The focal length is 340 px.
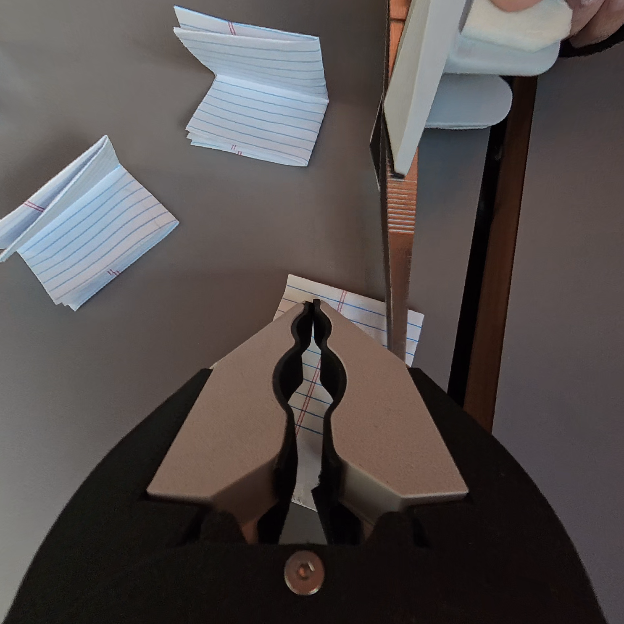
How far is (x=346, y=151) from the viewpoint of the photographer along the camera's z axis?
184 mm

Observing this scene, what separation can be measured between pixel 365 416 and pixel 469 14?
146 mm

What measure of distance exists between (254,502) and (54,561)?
33mm

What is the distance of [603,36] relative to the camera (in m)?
0.16

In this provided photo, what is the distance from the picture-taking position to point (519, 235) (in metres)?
0.17

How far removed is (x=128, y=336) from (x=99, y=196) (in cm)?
7.4

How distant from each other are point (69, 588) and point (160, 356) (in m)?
0.11

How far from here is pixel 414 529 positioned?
57 millimetres

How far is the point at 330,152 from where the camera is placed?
0.18m

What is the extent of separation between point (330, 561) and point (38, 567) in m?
0.05

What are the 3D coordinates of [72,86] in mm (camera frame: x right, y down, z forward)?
(-132, -123, 199)

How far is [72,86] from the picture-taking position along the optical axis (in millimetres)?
199

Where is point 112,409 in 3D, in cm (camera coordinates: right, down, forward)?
(-8.5, 4.2, 14.3)

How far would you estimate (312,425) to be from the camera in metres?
0.14

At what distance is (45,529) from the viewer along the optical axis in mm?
128

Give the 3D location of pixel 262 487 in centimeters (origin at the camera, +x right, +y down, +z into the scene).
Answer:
(-1.0, 3.6, 6.7)

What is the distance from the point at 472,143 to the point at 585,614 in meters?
0.20

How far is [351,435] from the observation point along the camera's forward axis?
7.4 centimetres
